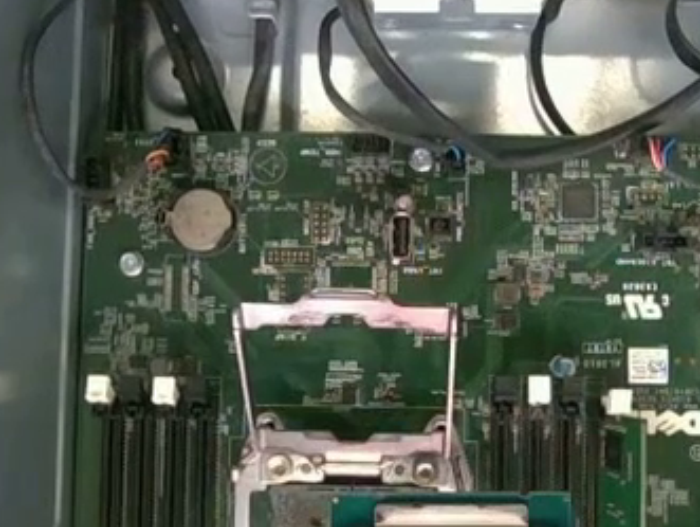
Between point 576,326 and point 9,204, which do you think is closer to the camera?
point 9,204

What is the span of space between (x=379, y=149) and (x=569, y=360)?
0.090 meters

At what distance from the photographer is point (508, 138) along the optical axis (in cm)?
27.3

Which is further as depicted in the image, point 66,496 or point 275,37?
point 275,37

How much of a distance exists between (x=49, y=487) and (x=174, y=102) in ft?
0.441

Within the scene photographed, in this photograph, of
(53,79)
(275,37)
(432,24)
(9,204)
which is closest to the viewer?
(432,24)

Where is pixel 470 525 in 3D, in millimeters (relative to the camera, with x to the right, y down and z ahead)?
(23, 49, 154)

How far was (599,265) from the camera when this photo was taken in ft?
0.879

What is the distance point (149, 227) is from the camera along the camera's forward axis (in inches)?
11.06

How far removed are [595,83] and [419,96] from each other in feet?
0.293

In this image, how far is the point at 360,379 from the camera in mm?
271

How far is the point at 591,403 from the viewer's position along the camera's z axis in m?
0.257

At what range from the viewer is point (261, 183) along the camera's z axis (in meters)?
0.279

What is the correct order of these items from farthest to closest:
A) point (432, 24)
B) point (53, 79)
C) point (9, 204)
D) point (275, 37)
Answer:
point (275, 37) → point (53, 79) → point (9, 204) → point (432, 24)

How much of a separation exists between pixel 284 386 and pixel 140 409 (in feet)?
0.148

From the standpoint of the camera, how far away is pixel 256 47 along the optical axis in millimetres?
298

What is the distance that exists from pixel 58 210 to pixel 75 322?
37 millimetres

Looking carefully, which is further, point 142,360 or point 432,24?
point 142,360

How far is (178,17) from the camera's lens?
29.3 cm

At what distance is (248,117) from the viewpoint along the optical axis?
0.957 ft

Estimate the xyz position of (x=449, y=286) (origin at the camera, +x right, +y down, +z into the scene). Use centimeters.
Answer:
(3.3, 0.8, 27.1)

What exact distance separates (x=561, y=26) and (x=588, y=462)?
0.148 metres

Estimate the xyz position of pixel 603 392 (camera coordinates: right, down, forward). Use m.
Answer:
(0.081, 0.041, 0.263)
